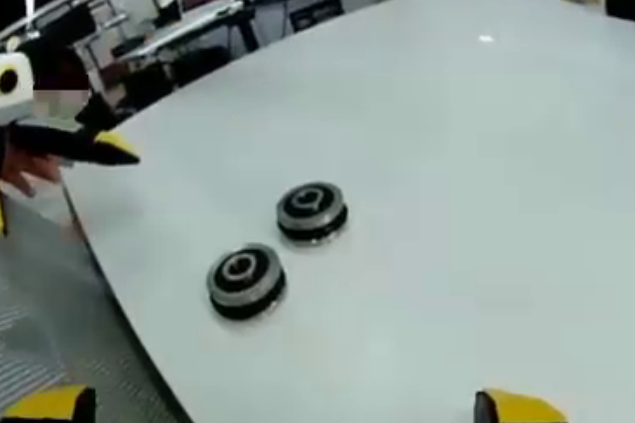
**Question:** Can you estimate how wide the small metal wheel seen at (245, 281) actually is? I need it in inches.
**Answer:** Something like 1.6 in.

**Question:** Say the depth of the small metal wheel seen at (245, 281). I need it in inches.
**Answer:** Close to 7.3 in.

